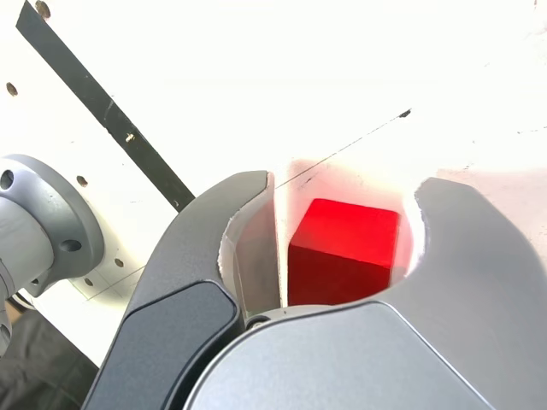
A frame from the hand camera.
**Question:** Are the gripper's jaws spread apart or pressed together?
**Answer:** The gripper's jaws are spread apart.

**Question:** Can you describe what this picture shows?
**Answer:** A grey robot gripper is positioned around a red cube on a white surface that has a black strip and some small holes.

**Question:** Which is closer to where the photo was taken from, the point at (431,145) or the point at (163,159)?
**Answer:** the point at (431,145)

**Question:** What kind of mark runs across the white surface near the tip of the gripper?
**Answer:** a thin dark line

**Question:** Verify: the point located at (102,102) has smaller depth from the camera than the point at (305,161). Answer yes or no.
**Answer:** no

